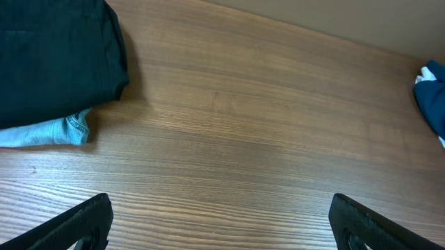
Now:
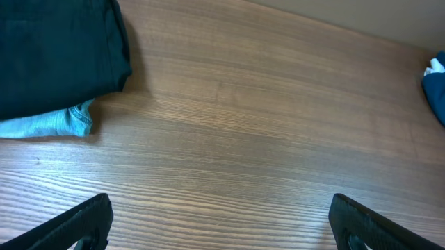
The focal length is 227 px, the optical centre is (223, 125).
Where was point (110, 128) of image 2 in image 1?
[107, 136]
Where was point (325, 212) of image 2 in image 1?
[321, 218]
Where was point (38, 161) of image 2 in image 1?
[34, 170]
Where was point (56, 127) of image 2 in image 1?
[53, 136]
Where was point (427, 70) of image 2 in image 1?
[418, 78]
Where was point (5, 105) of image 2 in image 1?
[3, 115]
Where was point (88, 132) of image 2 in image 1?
[85, 141]
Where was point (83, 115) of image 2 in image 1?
[80, 124]
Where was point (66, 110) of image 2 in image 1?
[63, 119]
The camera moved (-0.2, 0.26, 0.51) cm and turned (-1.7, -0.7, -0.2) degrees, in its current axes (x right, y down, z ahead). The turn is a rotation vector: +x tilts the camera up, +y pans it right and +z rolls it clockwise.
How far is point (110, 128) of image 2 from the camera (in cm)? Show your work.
In image 1: (107, 136)
Lens distortion: small
Without the rotation = (107, 136) rotated by (1.7, 0.7, 0.2) degrees = (111, 129)
Parallax in x = 111 - 110 = 1 px, too small to triangulate
Depth by eye ≈ 37.3 cm
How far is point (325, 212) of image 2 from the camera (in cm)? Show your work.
In image 1: (321, 218)
Lens distortion: small
Without the rotation = (321, 218) rotated by (1.7, 0.7, 0.2) degrees = (323, 211)
Parallax in x = 323 - 325 = -2 px, too small to triangulate
Depth by eye ≈ 40.3 cm
